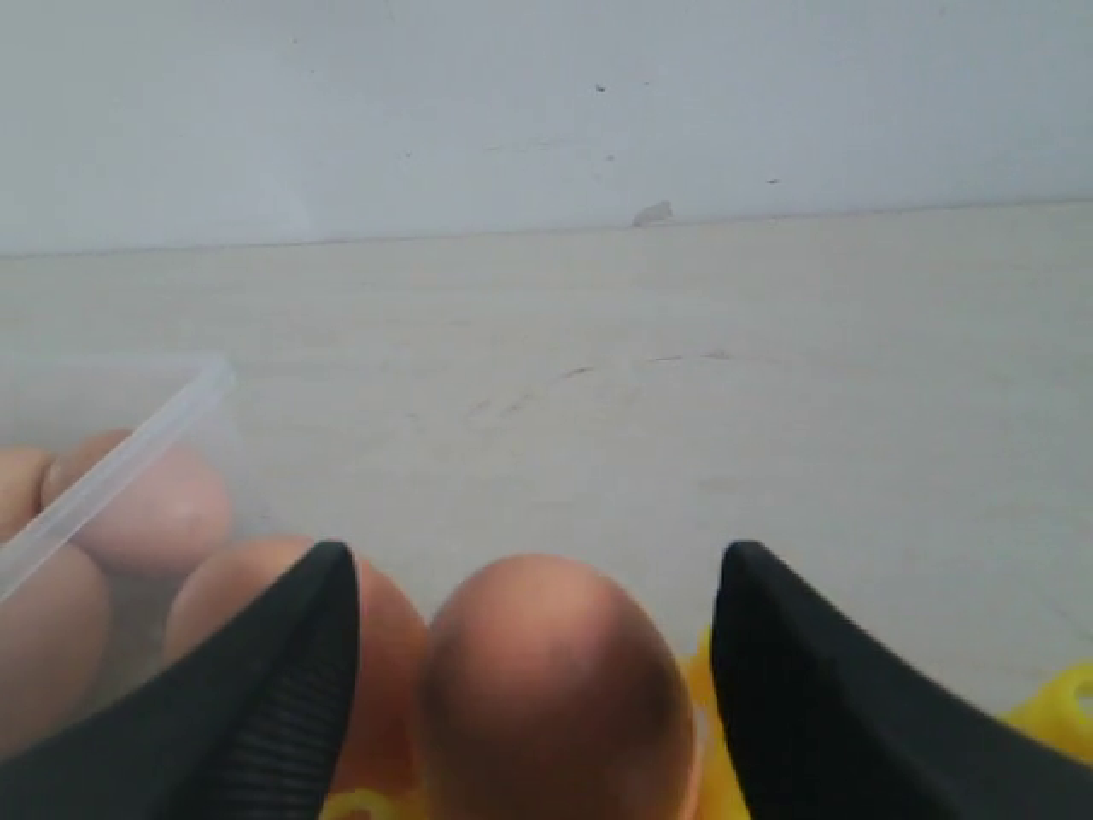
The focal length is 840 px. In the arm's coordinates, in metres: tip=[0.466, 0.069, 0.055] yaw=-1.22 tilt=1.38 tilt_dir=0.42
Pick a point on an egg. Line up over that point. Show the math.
Egg: at (547, 684)
Spot straight below the gripper: (539, 598)
Offset right in the image ≈ 0.002 m
Offset up in the image ≈ -0.016 m
Image right, in the arm's axes = (cos(yaw), sin(yaw)) = (cos(-1.22), sin(-1.22)) = (0.344, -0.939)
Image up, in the arm's axes = (-sin(yaw), cos(yaw)) = (0.939, 0.344)
Move = offset right × image right + offset up × image up = 0.002 × (0.344, -0.939) + (-0.016) × (0.939, 0.344) = (-0.014, -0.007) m
New position = tip + move = (0.466, 0.069) + (-0.014, -0.007) = (0.452, 0.062) m
Length of the move = √((-0.014)² + (-0.007)²) = 0.016 m
Lined up before moving (within 0.02 m)? 0.016 < 0.02, so yes
